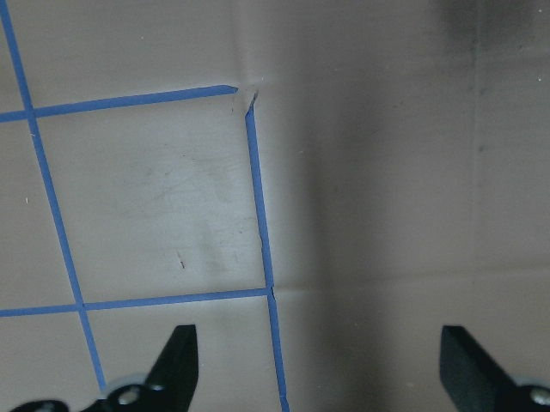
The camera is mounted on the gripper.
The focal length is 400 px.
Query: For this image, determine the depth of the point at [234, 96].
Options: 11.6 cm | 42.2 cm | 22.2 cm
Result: 42.2 cm
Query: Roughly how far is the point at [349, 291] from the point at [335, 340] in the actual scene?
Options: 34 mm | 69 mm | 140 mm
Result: 69 mm
